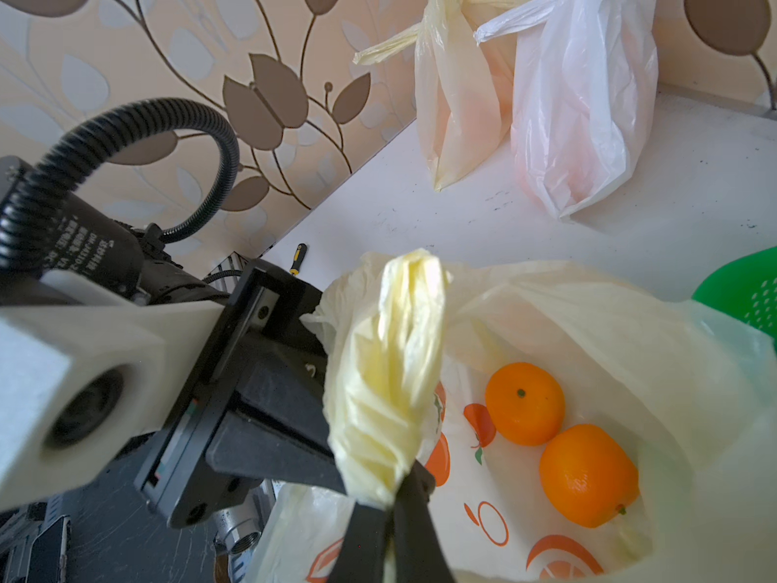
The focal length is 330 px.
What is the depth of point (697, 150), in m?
0.404
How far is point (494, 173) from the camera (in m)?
0.530
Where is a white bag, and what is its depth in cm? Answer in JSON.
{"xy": [588, 56], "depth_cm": 33.5}
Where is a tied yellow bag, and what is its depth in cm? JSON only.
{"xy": [463, 73], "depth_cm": 46.0}
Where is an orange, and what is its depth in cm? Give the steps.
Position in the image: (588, 470)
Endpoints: (553, 505), (620, 447)
Size in the image = √((620 − 553)² + (505 − 447)²) = 89 px
Actual size ≈ 7.0 cm
Depth = focal length × actual size ÷ size in the image = 330 × 7.0 ÷ 89 = 26.0 cm
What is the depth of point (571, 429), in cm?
28.7
